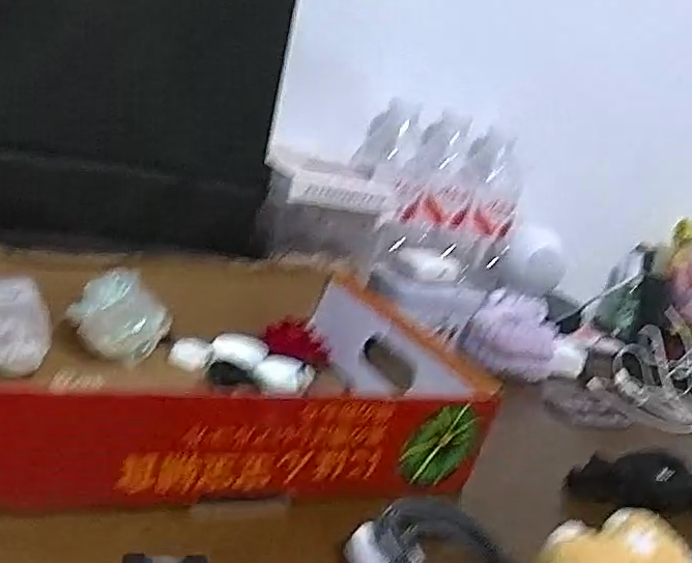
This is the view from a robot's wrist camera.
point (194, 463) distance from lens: 374 mm
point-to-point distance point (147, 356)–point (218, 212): 151 mm
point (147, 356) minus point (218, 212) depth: -97 mm
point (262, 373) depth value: 541 mm
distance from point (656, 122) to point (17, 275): 784 mm
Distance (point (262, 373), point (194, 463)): 169 mm
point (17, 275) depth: 508 mm
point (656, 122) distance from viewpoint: 921 mm
